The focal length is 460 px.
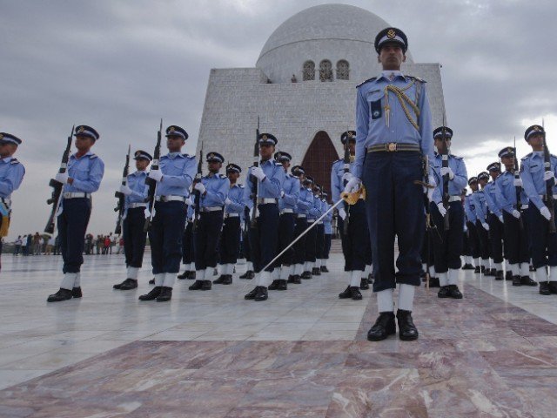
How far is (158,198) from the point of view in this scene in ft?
19.3

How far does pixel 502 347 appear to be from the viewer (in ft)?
8.71

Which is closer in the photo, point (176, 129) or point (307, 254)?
point (176, 129)

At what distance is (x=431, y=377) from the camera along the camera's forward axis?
210cm

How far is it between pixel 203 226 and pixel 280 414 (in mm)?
5856

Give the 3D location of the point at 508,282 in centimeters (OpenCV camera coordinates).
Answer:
(390, 125, 772)

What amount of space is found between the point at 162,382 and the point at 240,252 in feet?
47.2

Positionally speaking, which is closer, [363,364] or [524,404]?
[524,404]

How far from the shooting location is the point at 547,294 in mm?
5586

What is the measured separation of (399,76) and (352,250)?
9.80 ft

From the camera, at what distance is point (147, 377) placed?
223cm

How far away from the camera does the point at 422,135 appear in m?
3.56

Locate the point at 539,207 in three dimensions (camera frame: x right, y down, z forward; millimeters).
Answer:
(3328, -17, 5816)

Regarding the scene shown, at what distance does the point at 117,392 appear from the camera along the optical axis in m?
2.01

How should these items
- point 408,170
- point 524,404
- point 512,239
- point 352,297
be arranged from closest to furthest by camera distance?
point 524,404 → point 408,170 → point 352,297 → point 512,239

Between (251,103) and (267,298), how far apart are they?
27394 mm

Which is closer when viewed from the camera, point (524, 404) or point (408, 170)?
point (524, 404)

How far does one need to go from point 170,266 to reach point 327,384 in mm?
3988

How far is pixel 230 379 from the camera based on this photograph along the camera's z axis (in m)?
2.17

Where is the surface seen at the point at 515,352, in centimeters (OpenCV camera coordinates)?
(132, 80, 253)

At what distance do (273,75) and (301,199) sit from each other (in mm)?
29483

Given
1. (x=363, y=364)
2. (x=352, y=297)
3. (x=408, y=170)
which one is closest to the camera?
(x=363, y=364)

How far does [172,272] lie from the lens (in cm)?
573
